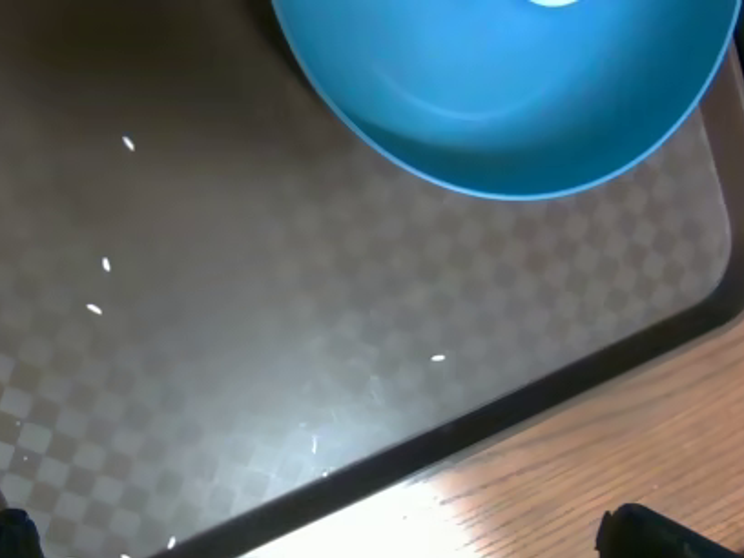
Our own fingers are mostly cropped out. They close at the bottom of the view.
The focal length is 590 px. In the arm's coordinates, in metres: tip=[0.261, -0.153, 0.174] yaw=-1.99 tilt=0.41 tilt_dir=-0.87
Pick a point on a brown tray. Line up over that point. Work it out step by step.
Brown tray: at (205, 325)
Going straight down, the gripper lands at: (240, 367)
Offset right in the image ≈ -0.017 m
Offset up in the image ≈ 0.020 m
Image right, in the arm's axes = (cos(yaw), sin(yaw)) = (cos(-1.99), sin(-1.99)) = (-0.407, -0.913)
Image up, in the arm's axes = (-sin(yaw), cos(yaw)) = (0.913, -0.407)
Move = offset right × image right + offset up × image up = -0.017 × (-0.407, -0.913) + 0.020 × (0.913, -0.407) = (0.025, 0.007) m
Target = tip + move = (0.261, -0.153) + (0.025, 0.007) = (0.286, -0.146) m
Distance to move = √(0.025² + 0.007²) = 0.026 m
Lined up before the move (within 0.02 m)? 0.026 ≥ 0.02, so no
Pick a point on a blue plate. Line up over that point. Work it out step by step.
Blue plate: at (516, 97)
Going straight down, the gripper lands at: (240, 367)
Offset right in the image ≈ 0.130 m
Offset up in the image ≈ 0.128 m
Image right, in the arm's axes = (cos(yaw), sin(yaw)) = (cos(-1.99), sin(-1.99)) = (-0.407, -0.913)
Image up, in the arm's axes = (-sin(yaw), cos(yaw)) = (0.913, -0.407)
Move = offset right × image right + offset up × image up = 0.130 × (-0.407, -0.913) + 0.128 × (0.913, -0.407) = (0.064, -0.171) m
Target = tip + move = (0.261, -0.153) + (0.064, -0.171) = (0.325, -0.324) m
Distance to move = √(0.064² + (-0.171)²) = 0.183 m
Lined up before the move (within 0.02 m)? 0.183 ≥ 0.02, so no
